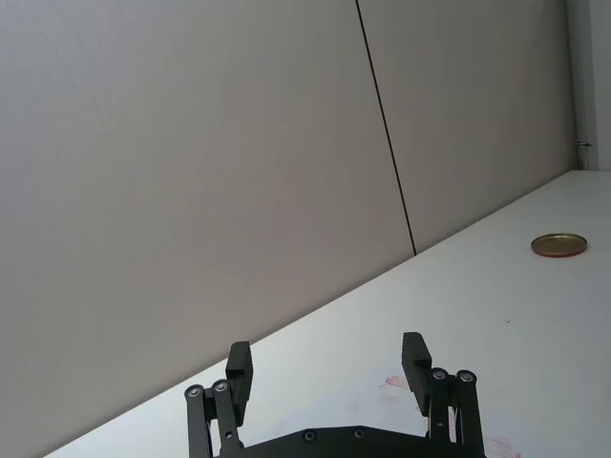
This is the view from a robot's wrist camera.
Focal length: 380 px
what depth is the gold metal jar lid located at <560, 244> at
20.2 inches.

